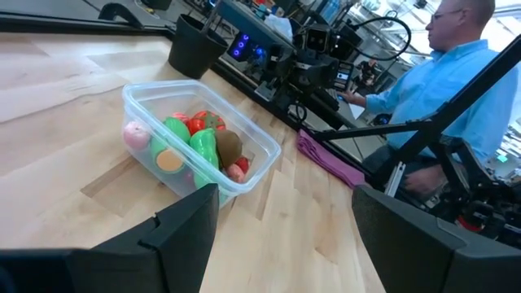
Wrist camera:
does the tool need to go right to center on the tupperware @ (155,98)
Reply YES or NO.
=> NO.
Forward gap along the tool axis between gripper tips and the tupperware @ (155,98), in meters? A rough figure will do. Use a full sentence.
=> Projected onto the approach axis, the distance from the fingertips to the tupperware @ (155,98) comes to 0.23 meters.
